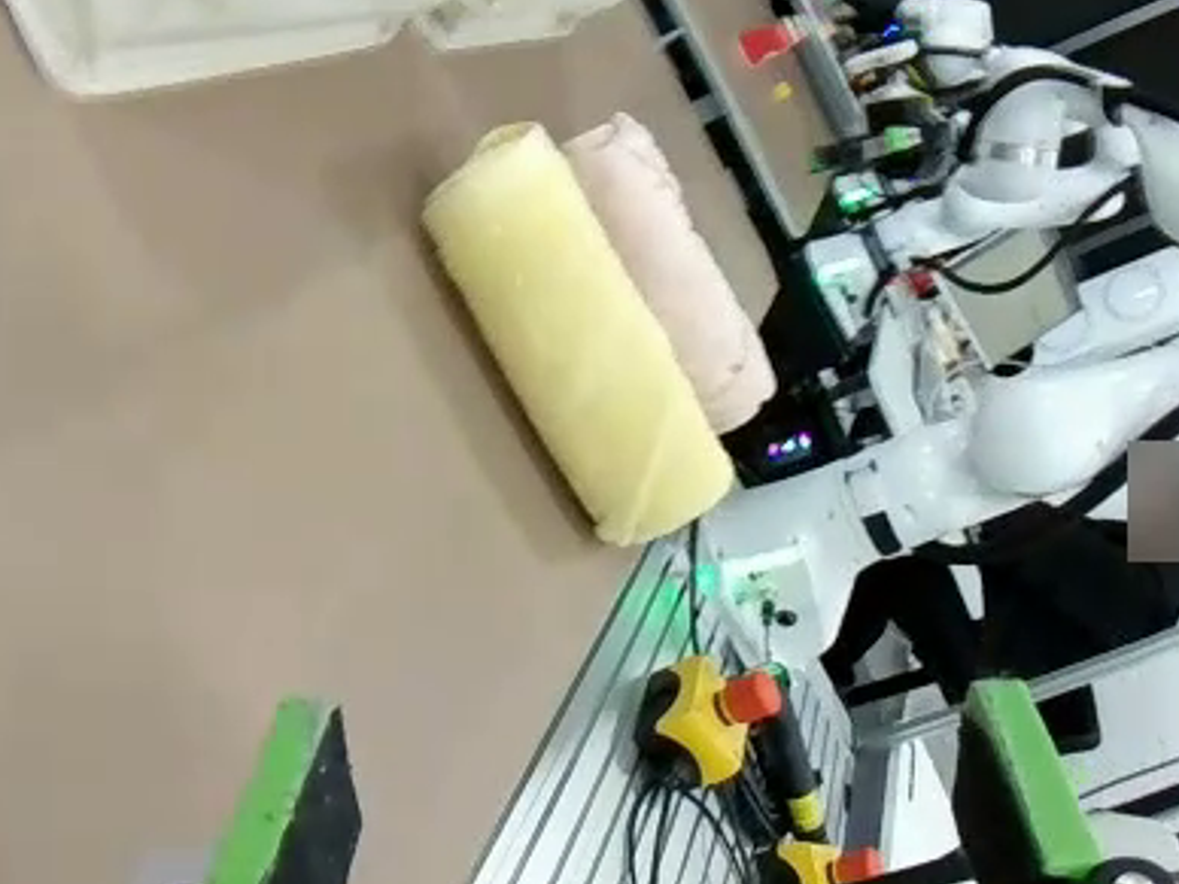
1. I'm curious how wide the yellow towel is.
~8.1 centimetres
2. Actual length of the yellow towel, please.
~21.2 centimetres
